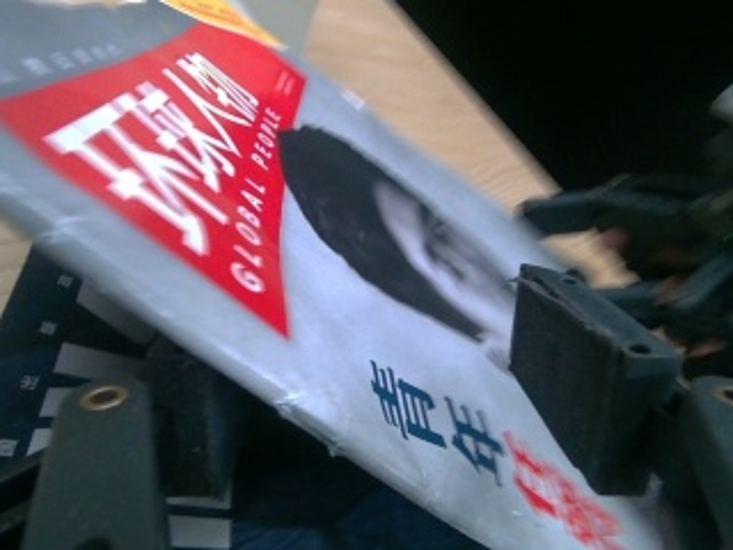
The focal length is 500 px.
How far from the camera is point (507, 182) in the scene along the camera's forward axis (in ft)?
1.547

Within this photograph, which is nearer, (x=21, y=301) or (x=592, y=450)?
(x=592, y=450)

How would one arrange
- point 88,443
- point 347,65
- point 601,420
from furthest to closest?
point 347,65, point 601,420, point 88,443

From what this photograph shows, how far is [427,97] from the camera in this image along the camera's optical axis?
0.484 meters

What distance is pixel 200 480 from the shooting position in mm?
71

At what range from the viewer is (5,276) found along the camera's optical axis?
0.516 ft

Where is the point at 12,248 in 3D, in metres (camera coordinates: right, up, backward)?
(-0.122, 0.009, -0.164)

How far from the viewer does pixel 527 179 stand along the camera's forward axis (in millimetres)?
508

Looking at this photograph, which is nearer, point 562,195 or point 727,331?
point 727,331

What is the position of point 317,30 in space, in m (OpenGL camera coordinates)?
(-0.043, 0.210, -0.423)

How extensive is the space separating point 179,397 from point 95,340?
0.167 feet

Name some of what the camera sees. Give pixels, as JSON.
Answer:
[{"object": "magazine", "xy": [310, 287]}]

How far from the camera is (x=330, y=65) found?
0.398 m

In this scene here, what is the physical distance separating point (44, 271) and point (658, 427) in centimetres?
12.5

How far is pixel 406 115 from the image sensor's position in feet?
1.401

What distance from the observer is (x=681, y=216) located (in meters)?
0.264

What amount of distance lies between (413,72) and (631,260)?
0.308 metres

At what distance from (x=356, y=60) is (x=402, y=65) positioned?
0.076 meters
